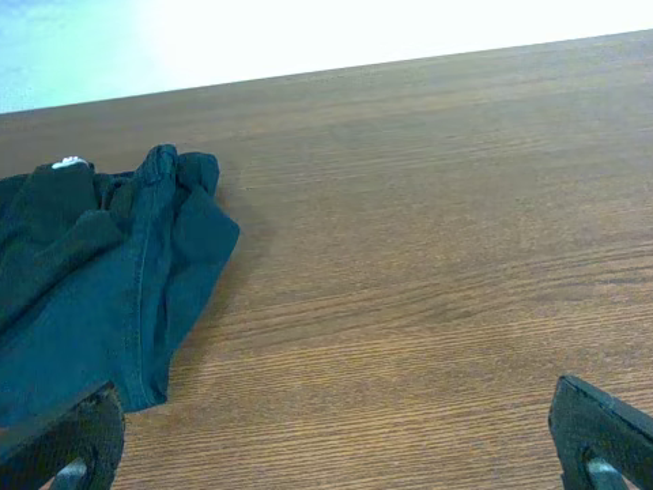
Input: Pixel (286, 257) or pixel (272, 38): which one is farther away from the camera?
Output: pixel (272, 38)
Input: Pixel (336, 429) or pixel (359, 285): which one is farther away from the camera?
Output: pixel (359, 285)
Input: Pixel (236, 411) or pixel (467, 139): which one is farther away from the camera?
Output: pixel (467, 139)
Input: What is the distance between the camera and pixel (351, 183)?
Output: roughly 392 mm
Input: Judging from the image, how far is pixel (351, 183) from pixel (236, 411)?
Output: roughly 219 mm
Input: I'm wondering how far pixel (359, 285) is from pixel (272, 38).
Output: roughly 387 mm
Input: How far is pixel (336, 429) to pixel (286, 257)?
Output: roughly 137 mm
